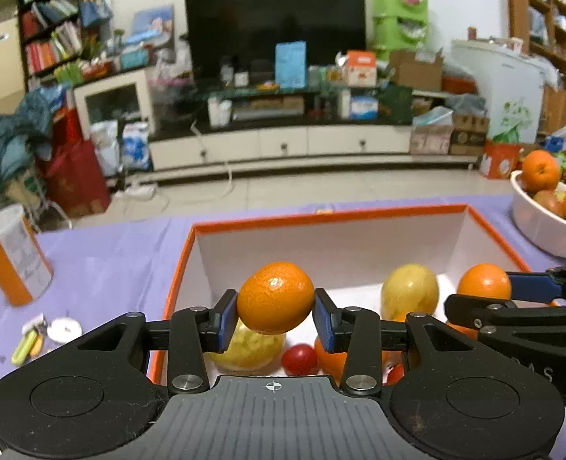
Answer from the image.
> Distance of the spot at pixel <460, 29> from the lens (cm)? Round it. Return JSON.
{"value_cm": 152}
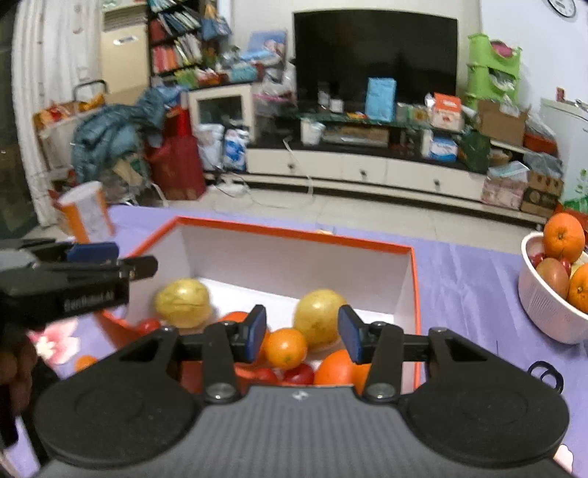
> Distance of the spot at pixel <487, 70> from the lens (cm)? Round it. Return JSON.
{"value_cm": 114}
